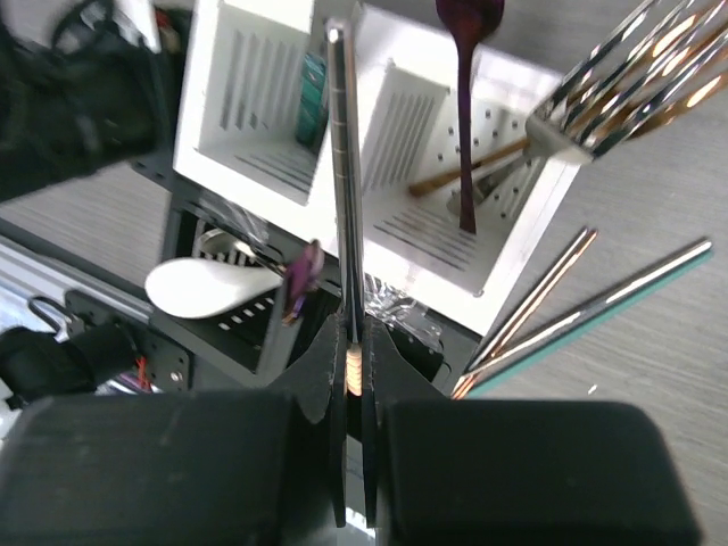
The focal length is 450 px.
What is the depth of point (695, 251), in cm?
26.3
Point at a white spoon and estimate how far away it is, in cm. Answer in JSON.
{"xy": [185, 287], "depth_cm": 26.9}
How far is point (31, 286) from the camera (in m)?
0.573
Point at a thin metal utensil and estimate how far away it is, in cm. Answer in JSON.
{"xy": [567, 262], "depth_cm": 29.4}
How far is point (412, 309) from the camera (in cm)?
20.9
